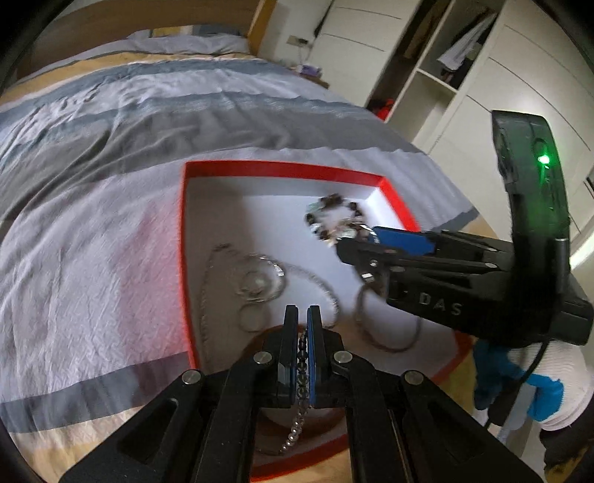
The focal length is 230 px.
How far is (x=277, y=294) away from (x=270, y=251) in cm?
3.6

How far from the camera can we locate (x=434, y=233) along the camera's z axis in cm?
16.2

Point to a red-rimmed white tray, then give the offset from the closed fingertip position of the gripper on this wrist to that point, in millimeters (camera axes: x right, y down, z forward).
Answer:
(281, 168), offset (-17, -108, 59)

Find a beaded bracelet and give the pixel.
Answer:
[334,219]

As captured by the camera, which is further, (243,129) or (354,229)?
(243,129)

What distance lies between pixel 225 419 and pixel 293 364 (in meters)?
0.03

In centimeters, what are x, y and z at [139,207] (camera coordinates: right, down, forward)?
(-13.8, -3.9, 15.6)

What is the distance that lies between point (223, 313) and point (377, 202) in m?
0.20

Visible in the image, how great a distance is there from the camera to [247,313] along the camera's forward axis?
0.14 m

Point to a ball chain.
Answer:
(302, 375)

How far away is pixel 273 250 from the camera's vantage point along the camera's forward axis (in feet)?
0.58

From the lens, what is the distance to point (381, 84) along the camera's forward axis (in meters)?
1.13

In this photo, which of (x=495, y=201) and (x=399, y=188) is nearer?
(x=399, y=188)

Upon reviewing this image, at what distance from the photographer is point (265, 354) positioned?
0.08m

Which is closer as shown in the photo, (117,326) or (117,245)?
(117,326)

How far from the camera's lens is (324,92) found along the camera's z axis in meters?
0.61

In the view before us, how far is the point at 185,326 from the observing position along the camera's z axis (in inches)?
3.64

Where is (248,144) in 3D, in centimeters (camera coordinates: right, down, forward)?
(-6.5, -13.3, 25.2)

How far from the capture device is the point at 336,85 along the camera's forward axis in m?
1.34

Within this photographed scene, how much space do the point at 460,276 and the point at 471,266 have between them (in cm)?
1.7
